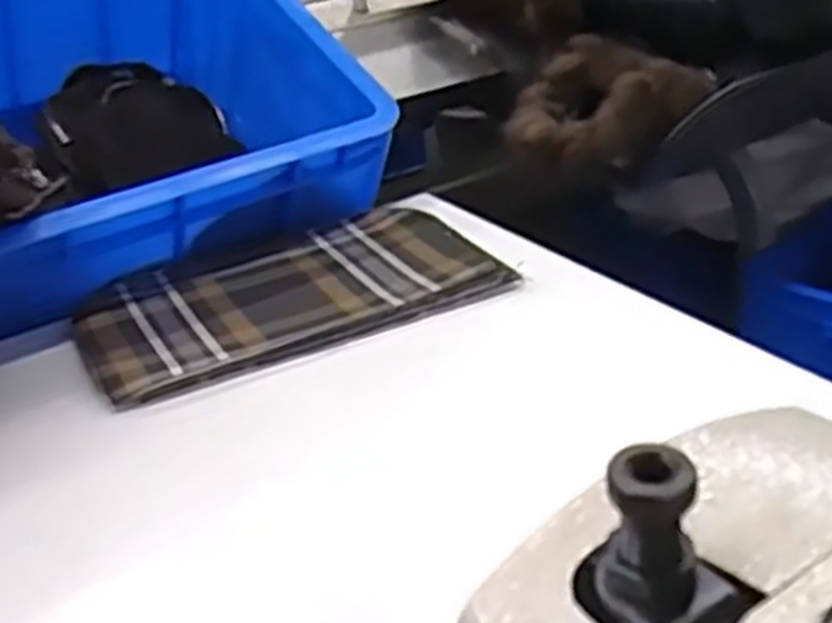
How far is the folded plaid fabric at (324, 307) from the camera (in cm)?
65.7
